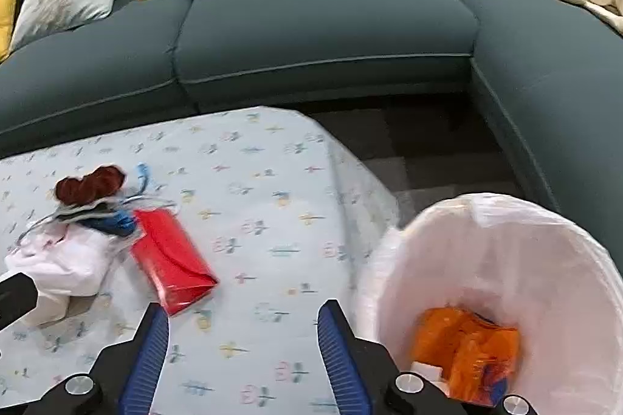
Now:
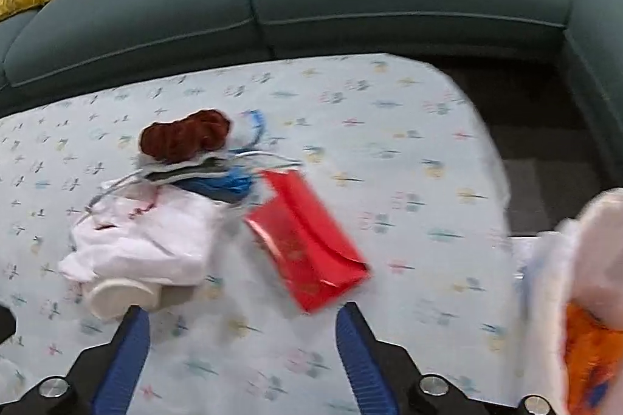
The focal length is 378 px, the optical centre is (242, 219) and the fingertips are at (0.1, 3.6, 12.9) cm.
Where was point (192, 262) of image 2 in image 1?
[85, 277]
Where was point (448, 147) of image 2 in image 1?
[299, 180]
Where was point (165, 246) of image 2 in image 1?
[67, 267]
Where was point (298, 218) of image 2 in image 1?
[155, 243]
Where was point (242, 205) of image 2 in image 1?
[130, 238]
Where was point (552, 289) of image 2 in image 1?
[368, 285]
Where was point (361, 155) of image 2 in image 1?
[223, 193]
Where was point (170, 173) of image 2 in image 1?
[73, 215]
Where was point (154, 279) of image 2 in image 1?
[58, 290]
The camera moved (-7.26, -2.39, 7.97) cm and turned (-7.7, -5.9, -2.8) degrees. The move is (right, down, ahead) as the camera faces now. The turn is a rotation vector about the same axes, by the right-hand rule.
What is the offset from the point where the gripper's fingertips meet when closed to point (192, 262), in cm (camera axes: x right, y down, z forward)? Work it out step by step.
Same point in image 1: (85, 277)
Lens distortion: too large to triangulate
Depth ≈ 24.2 cm
Right of the camera = (x - centre x) * depth / focal length = (192 - 242) * 24.2 / 378 = -3.2 cm
Down from the camera = (y - centre y) * depth / focal length = (262 - 219) * 24.2 / 378 = 2.8 cm
Offset = (right, down, depth) - fingertips = (-3.2, 2.8, 24.2) - (0.1, 3.6, 12.9) = (-3.3, -0.8, 11.3) cm
Between the fingers? no
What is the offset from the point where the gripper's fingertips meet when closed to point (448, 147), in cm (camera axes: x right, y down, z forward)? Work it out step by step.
Same point in image 1: (299, 180)
Lens distortion: too large to triangulate
Depth ≈ 26.9 cm
Right of the camera ≈ 16.7 cm
Down from the camera ≈ -5.8 cm
Offset = (right, down, depth) - fingertips = (16.7, -5.8, 26.9) - (0.1, 3.6, 12.9) = (16.6, -9.4, 14.0) cm
Between the fingers? no
